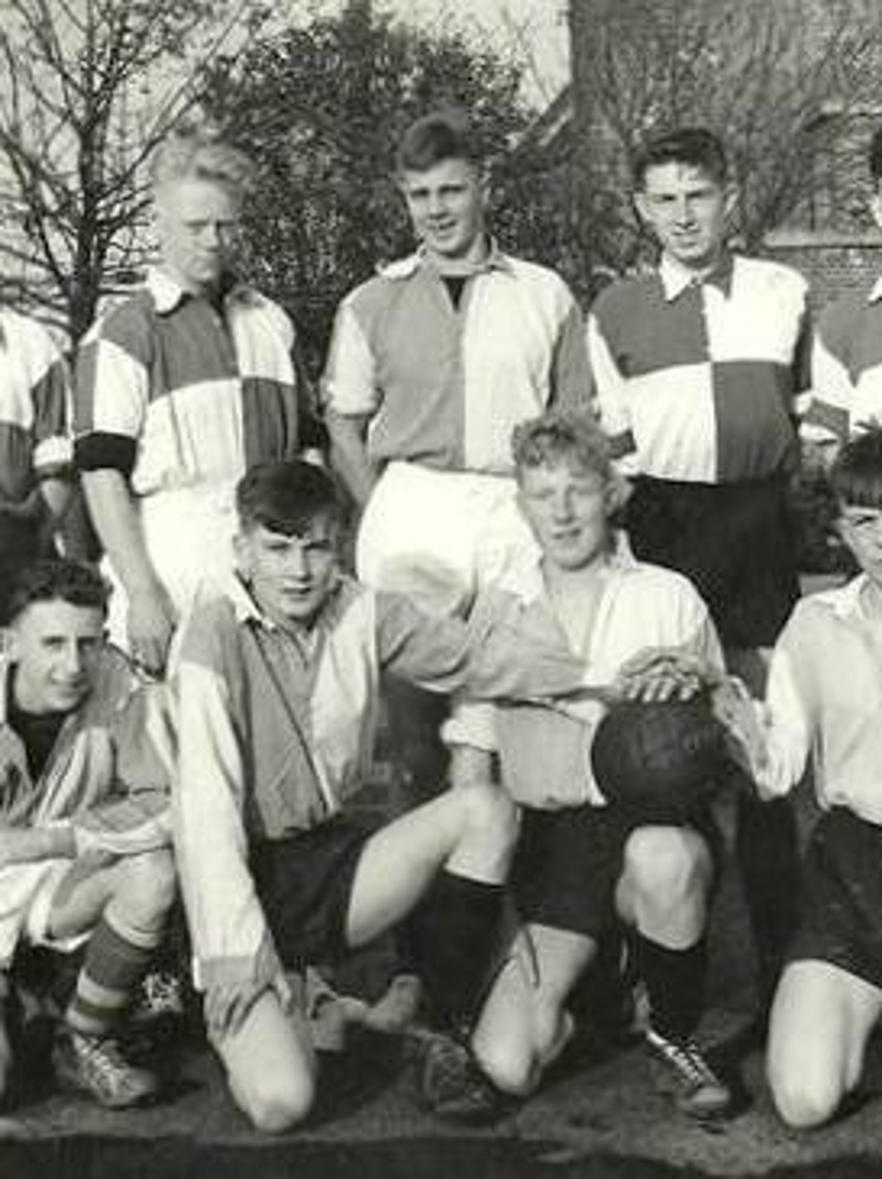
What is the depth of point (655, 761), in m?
4.633
